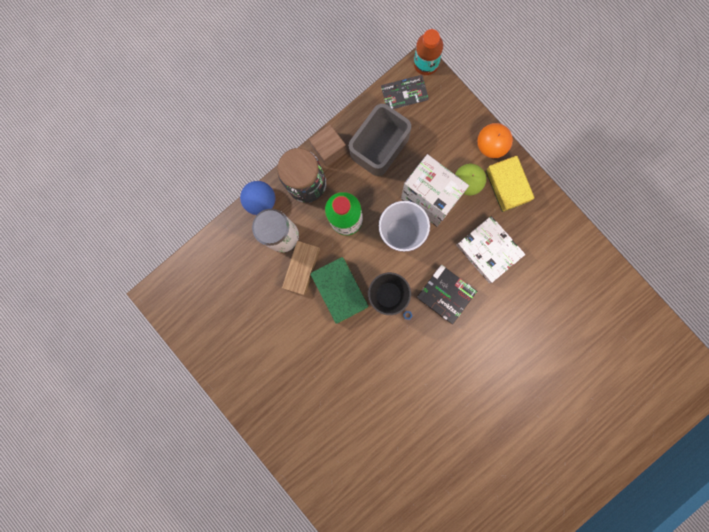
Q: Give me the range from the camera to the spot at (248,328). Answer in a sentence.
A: The camera sees the spot at (248,328) at a depth of 104.8 centimetres.
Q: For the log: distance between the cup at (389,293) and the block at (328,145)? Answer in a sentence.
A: The direct distance between the cup at (389,293) and the block at (328,145) works out to 30.7 centimetres.
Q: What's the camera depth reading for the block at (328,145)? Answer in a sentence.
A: Seen from the camera, the block at (328,145) lies at a depth of 101.6 centimetres.
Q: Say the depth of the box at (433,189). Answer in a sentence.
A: The z-distance from the camera to the box at (433,189) is 90.9 centimetres.
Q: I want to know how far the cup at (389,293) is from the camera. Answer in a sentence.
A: The cup at (389,293) has a depth from the camera of 103.7 centimetres.
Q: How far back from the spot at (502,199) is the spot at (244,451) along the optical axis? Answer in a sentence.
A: Behind the spot at (502,199), at a greater camera distance, sits the spot at (244,451), by 72.9 centimetres.
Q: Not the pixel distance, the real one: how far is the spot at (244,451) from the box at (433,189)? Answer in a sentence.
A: The 3D distance between the spot at (244,451) and the box at (433,189) comes to 121.3 centimetres.
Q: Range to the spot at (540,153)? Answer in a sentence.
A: From the lens, the spot at (540,153) is about 176.9 centimetres away.
